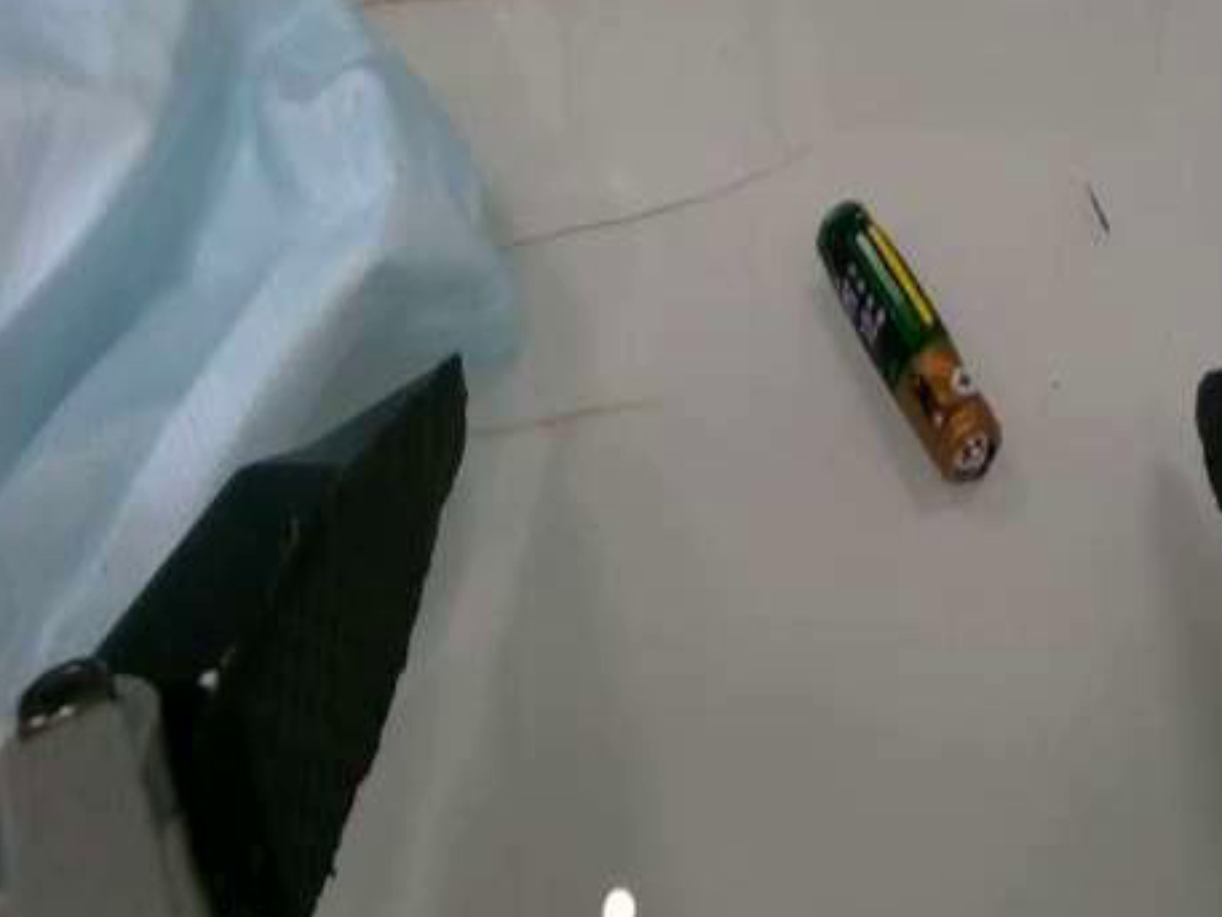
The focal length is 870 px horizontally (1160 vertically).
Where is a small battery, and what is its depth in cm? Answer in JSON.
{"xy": [894, 319], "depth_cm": 13.4}
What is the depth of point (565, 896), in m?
0.099
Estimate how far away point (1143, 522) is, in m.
0.119
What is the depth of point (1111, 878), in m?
0.095
